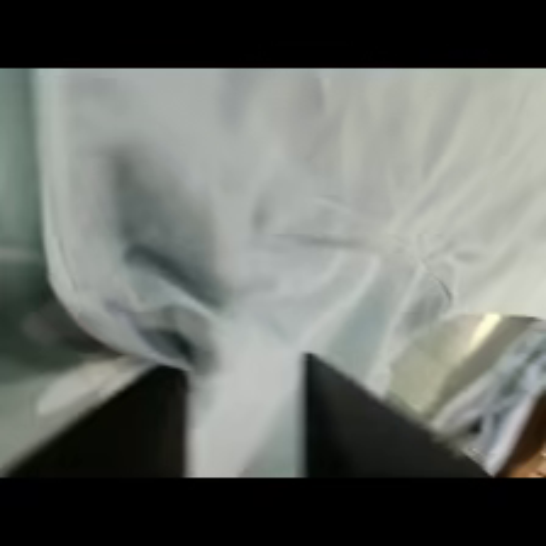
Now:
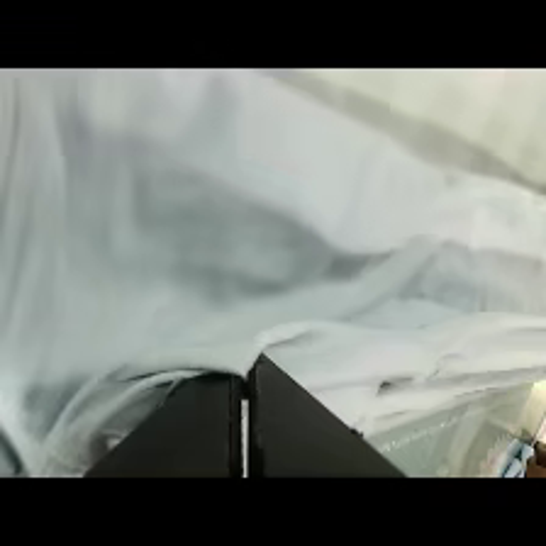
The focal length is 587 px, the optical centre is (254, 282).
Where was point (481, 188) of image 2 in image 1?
out of view
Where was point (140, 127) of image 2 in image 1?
out of view
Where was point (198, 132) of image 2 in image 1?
out of view
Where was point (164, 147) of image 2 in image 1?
out of view
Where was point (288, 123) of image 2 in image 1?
out of view
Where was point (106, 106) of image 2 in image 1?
out of view
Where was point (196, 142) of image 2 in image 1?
out of view
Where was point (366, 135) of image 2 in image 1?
out of view
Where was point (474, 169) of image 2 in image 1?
out of view
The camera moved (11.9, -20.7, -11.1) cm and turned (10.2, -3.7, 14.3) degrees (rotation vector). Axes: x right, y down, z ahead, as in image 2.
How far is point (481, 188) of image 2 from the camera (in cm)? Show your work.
Match in image 1: out of view, so can't triangulate
Depth ≈ 39.9 cm
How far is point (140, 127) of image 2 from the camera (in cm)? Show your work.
Match in image 1: out of view, so can't triangulate
Depth ≈ 20.5 cm
